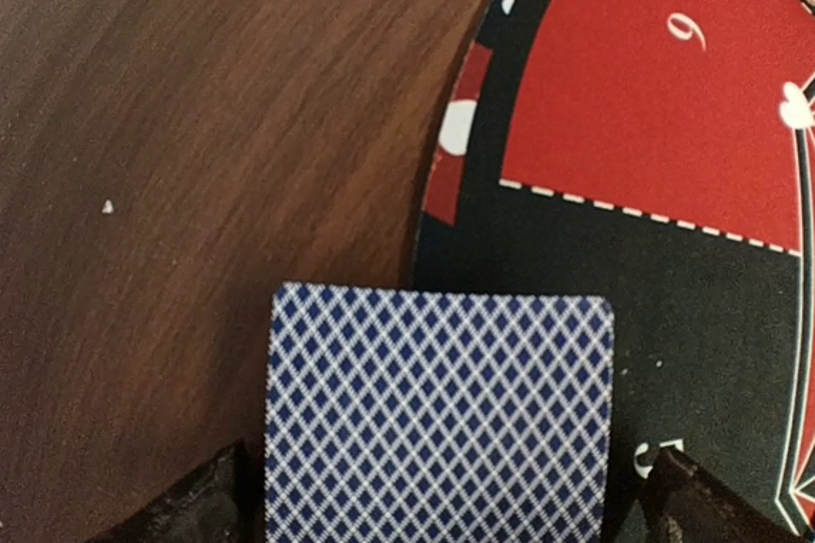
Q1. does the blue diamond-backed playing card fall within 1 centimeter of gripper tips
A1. no

